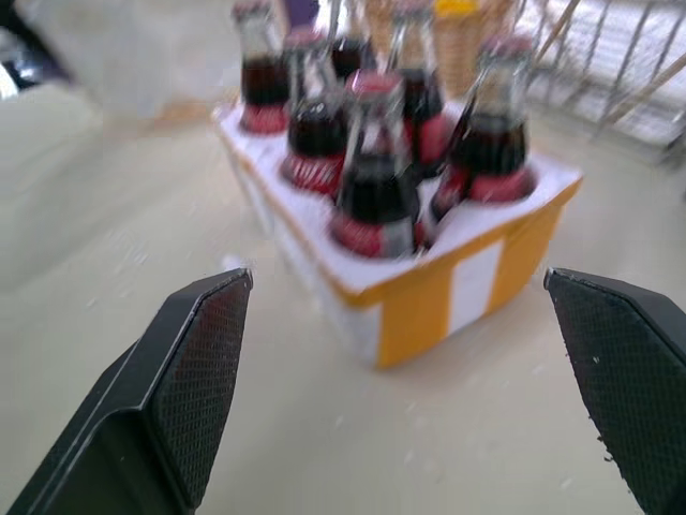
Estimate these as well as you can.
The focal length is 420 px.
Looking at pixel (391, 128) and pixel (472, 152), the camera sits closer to pixel (391, 128).
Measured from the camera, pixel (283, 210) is 26 centimetres away.
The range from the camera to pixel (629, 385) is 7 centimetres.
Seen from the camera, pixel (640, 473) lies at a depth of 7 centimetres.
